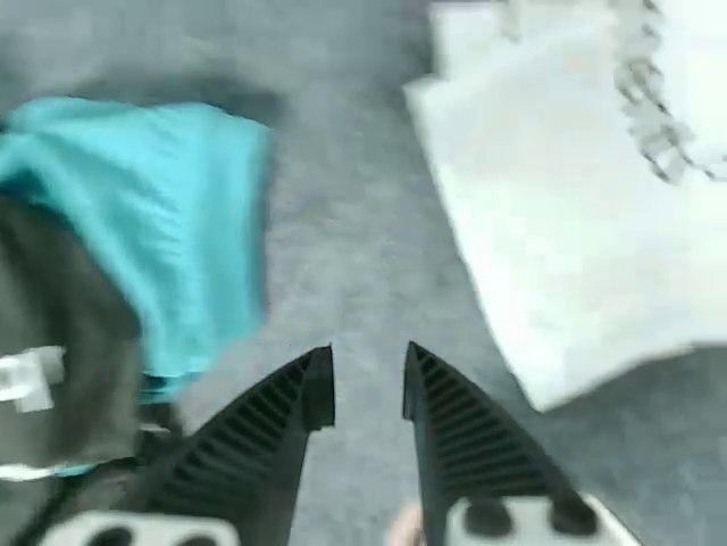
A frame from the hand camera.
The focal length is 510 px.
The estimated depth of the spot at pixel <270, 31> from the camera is 19.1 cm.
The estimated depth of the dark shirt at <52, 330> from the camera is 16.0 cm.
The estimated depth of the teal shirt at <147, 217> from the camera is 17.5 cm.
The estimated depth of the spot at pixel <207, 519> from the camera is 7.7 cm.
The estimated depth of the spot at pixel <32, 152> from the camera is 15.9 cm.
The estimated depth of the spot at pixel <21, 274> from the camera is 15.6 cm.
